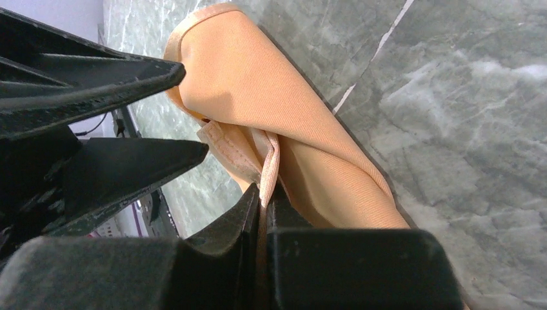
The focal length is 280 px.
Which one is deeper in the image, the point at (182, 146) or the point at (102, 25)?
the point at (102, 25)
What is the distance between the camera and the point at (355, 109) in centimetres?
11.2 centimetres
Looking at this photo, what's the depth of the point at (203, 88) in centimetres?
12.9 centimetres
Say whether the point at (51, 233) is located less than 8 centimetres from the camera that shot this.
no
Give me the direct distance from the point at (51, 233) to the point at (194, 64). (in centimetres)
9.4 centimetres
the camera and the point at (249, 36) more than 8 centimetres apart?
yes
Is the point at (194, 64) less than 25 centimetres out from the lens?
yes
